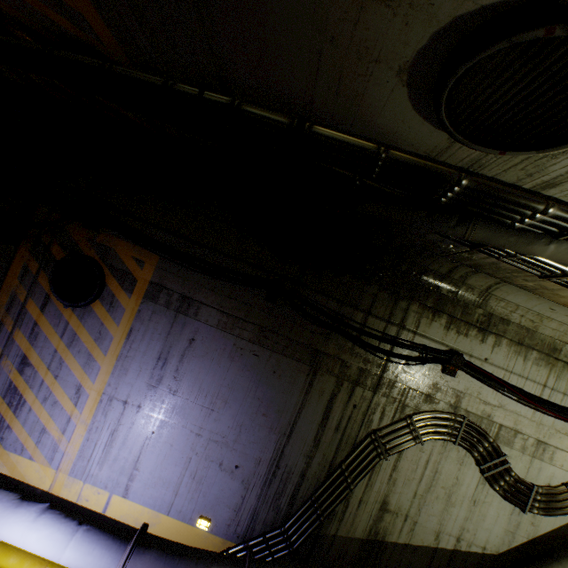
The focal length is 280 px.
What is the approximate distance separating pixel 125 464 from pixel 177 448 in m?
0.84

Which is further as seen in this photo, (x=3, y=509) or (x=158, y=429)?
(x=158, y=429)

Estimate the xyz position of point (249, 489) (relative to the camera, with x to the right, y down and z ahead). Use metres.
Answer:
(-0.53, 3.18, 4.39)

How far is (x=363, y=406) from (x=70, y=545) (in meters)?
3.97

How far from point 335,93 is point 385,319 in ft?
11.2

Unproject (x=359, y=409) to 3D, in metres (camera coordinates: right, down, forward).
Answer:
(1.19, 1.96, 4.44)

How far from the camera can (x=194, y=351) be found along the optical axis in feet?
14.5

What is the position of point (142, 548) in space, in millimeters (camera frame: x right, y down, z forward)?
(-1649, 3086, 3309)

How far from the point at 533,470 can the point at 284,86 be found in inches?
249

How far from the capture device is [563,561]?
3.93 m

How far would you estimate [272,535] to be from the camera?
430 cm

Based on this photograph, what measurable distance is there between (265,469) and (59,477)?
3163 mm

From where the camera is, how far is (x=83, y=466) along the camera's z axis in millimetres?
4371

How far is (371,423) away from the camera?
4.43 meters

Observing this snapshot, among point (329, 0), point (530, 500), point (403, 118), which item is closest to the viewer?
point (329, 0)

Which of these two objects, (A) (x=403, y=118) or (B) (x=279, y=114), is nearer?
(A) (x=403, y=118)

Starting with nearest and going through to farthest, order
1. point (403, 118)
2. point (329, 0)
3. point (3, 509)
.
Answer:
point (329, 0) < point (403, 118) < point (3, 509)

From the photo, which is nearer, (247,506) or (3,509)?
(3,509)

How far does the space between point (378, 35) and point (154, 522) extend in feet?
20.4

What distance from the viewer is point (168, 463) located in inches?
173

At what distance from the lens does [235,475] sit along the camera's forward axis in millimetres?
4395

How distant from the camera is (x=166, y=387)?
4.41 m

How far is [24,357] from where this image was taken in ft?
14.4
